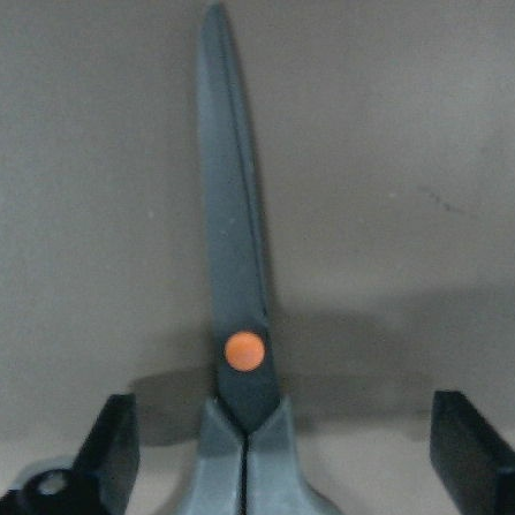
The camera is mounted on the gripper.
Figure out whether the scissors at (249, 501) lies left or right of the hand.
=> Left.
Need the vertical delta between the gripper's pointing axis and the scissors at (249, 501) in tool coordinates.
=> Down: 2 cm.
